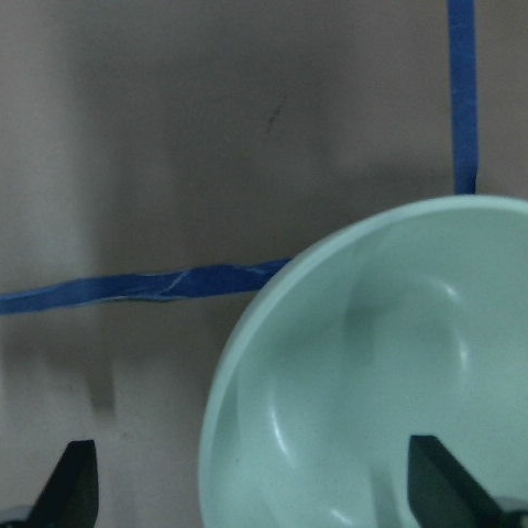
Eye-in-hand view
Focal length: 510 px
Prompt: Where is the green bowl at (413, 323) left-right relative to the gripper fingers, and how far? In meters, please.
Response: Right 0.059 metres.

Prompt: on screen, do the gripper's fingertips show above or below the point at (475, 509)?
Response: Above.

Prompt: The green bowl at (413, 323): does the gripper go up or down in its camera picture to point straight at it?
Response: Up.

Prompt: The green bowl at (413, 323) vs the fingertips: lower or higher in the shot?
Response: Higher.

